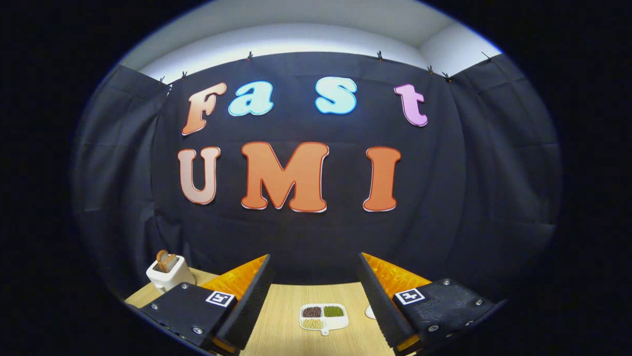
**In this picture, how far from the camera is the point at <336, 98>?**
Close to 26.0 inches.

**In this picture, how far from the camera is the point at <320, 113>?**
Close to 26.1 inches.

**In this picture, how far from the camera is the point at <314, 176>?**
Close to 26.3 inches.

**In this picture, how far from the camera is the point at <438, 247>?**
Close to 26.5 inches.

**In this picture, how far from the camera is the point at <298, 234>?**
Close to 26.6 inches.

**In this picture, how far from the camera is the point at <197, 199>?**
Close to 27.0 inches.

